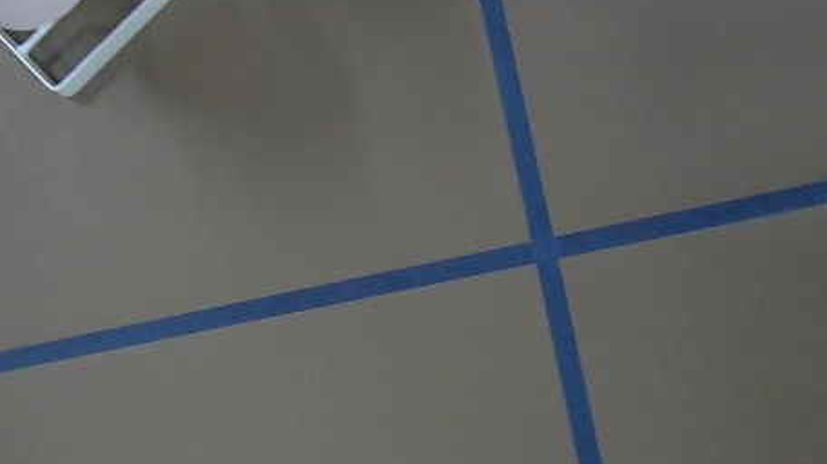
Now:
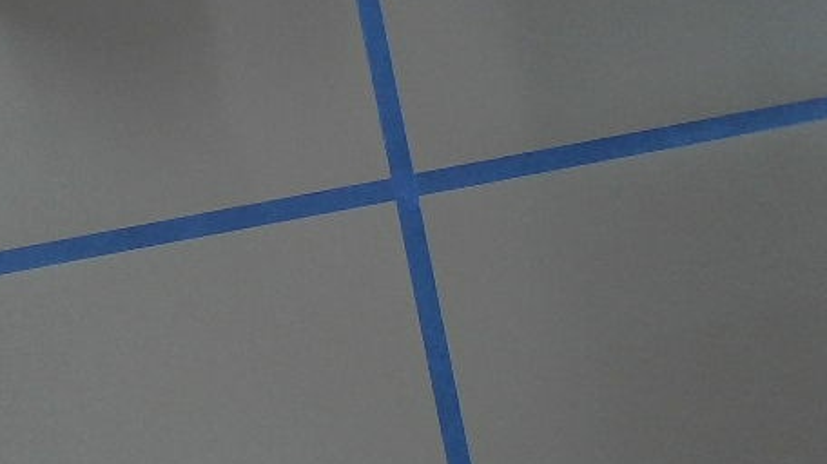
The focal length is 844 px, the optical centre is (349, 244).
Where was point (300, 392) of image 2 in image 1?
[447, 449]
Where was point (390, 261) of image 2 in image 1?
[533, 323]
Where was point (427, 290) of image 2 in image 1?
[570, 351]
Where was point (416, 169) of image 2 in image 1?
[556, 232]
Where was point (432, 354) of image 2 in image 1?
[577, 414]
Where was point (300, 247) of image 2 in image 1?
[444, 310]
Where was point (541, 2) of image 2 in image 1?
[680, 63]
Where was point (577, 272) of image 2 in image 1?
[725, 332]
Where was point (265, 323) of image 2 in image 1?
[413, 383]
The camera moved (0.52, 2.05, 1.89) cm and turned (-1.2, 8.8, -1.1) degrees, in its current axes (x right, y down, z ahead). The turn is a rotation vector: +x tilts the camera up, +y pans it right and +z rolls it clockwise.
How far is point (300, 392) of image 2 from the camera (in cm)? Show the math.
Match in image 1: (447, 449)
Lens distortion: small
With the camera's turn undone = (447, 449) rotated by (1.2, -8.8, 1.1) degrees = (313, 430)
Shift in y = 430 − 392 = 38 px
Pixels from centre = 430 − 244 = 186 px
Depth = (focal length × move down − pixels from centre × move ahead) / shift = (844 × 2.05 − 186 × 1.89) / 38 = (1730.2 − 351.54) / 38 = 1378.66 / 38 = 36.3 cm
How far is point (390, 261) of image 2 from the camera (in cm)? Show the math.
Match in image 1: (533, 323)
Lens distortion: small
With the camera's turn undone = (533, 323) rotated by (1.2, -8.8, 1.1) degrees = (399, 306)
Shift in y = 306 − 261 = 45 px
Pixels from centre = 306 − 244 = 62 px
Depth = (focal length × move down − pixels from centre × move ahead) / shift = (844 × 2.05 − 62 × 1.89) / 45 = (1730.2 − 117.18) / 45 = 1613.02 / 45 = 35.8 cm
